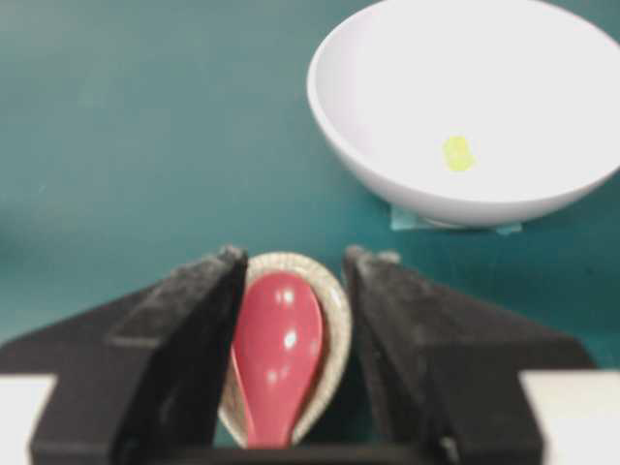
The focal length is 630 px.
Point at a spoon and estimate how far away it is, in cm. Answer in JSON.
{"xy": [279, 343], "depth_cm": 25.9}
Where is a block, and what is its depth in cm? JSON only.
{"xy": [457, 154], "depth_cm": 32.6}
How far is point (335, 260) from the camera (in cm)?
31.6
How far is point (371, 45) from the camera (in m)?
0.345
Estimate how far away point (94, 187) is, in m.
0.351
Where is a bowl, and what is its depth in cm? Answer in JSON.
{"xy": [504, 58], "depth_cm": 35.5}
